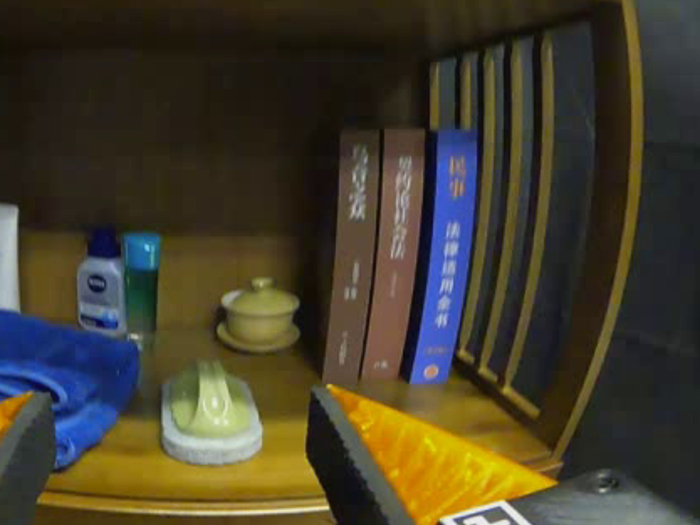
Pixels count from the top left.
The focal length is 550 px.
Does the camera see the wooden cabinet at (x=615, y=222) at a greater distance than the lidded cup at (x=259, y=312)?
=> nope
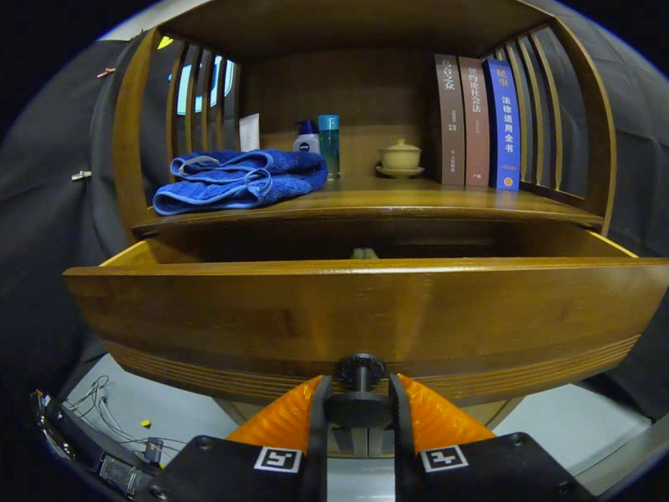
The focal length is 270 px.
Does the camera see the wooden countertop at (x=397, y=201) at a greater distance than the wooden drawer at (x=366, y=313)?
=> yep
